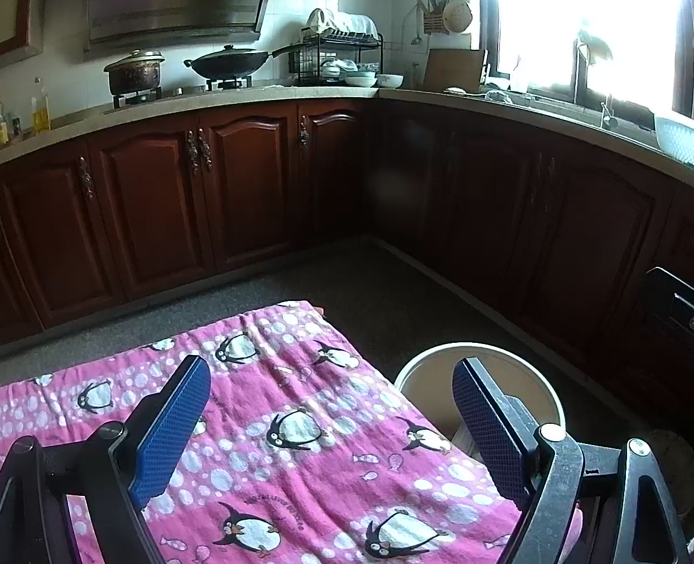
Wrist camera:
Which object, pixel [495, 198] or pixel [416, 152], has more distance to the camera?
pixel [416, 152]
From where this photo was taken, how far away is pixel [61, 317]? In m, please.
0.998
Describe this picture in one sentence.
A gripper's two blue-padded fingers are held over a pink penguin-patterned cloth in a kitchen with dark reddish-brown cabinets.
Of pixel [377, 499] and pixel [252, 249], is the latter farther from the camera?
yep
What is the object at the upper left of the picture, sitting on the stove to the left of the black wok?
It is a brownish cooking pot with a lid.
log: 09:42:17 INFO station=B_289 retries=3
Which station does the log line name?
B_289
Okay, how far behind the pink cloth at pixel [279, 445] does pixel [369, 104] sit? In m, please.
1.096
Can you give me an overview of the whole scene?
This is a kitchen with dark wooden cabinets running around a corner under a long countertop, with cookware on the stove and a bright window above the sink. In the foreground, a surface is covered by a pink cloth printed with penguins, fish and pale spots, and a round, pale bin stands on the floor beside it. Two black gripper fingers with blue pads reach in from the bottom of the view.
